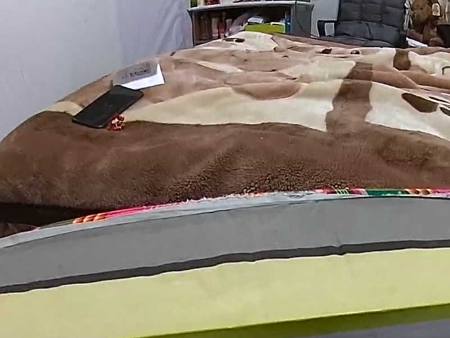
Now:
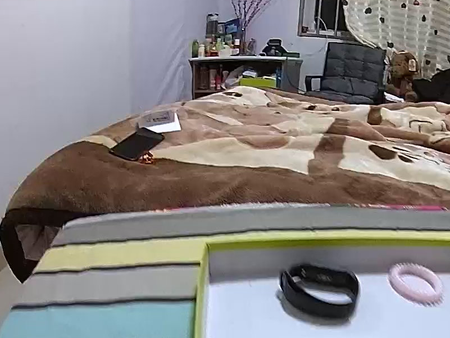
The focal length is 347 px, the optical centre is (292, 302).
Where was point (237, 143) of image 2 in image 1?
[233, 94]
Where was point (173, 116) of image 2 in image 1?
[155, 68]
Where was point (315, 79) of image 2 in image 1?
[328, 24]
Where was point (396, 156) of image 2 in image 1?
[437, 108]
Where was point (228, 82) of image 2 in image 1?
[232, 30]
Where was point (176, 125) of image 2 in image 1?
[159, 78]
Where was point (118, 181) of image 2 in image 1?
[76, 160]
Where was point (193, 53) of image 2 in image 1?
[191, 3]
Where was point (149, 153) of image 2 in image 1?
[120, 117]
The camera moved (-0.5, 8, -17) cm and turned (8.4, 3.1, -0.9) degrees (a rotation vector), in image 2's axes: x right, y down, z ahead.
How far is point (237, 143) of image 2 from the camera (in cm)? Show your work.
Same point in image 1: (233, 94)
Lens distortion: too large to triangulate
Estimated depth ≈ 78.4 cm
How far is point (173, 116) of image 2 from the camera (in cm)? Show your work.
Same point in image 1: (155, 68)
Lens distortion: too large to triangulate
Estimated depth ≈ 84.6 cm
